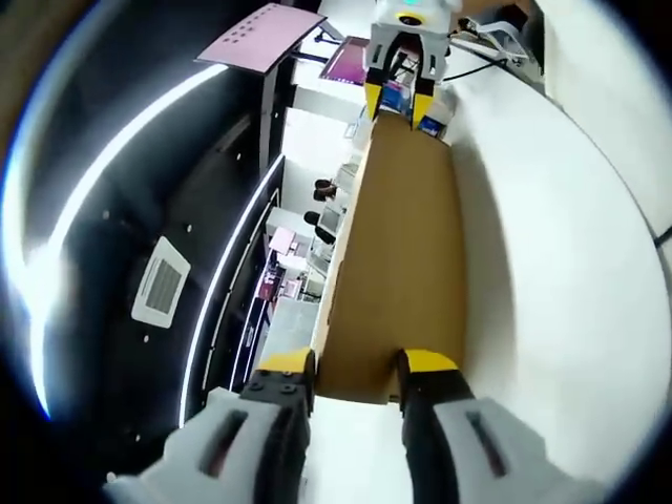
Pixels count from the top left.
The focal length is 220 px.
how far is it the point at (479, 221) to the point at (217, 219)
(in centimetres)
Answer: Approx. 404.2 centimetres.
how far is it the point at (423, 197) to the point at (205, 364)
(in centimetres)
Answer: Approx. 549.7 centimetres.
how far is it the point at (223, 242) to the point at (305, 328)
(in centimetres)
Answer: Approx. 341.7 centimetres.
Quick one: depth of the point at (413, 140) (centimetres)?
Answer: Approx. 21.7 centimetres.
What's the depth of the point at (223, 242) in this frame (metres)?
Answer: Approx. 3.711 metres.
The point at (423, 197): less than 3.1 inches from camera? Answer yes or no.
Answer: No.
